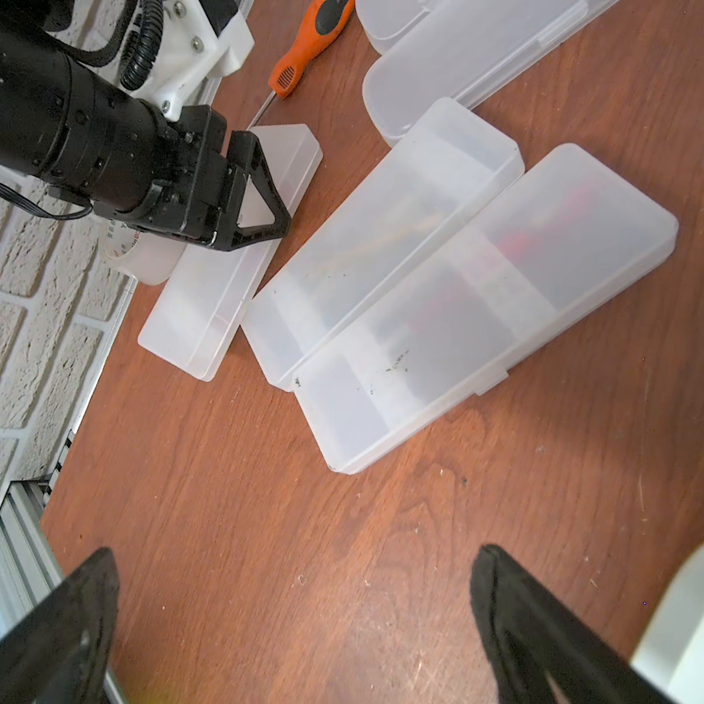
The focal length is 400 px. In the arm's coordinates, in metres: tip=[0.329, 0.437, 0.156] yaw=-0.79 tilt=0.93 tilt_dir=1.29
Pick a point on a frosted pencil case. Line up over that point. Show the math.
Frosted pencil case: pixel (209, 304)
Going straight down, the gripper lands at: (449, 525)
Error right in the image ≈ -0.163 m
Error up in the image ≈ 0.146 m
Image right, in the arm's axes = (cos(yaw), sin(yaw)) = (cos(-0.79), sin(-0.79)) = (0.704, -0.710)
Image up, in the arm's axes = (-sin(yaw), cos(yaw)) = (0.710, 0.704)
Move = error right · image right + error up · image up = -0.163 · (0.704, -0.710) + 0.146 · (0.710, 0.704) = (-0.011, 0.219) m
New position = tip + move = (0.329, 0.437) + (-0.011, 0.219) = (0.318, 0.656) m
Distance to move = √((-0.011)² + 0.219²) = 0.219 m
Lined up already (within 0.02 m)? 0.219 ≥ 0.02, so no
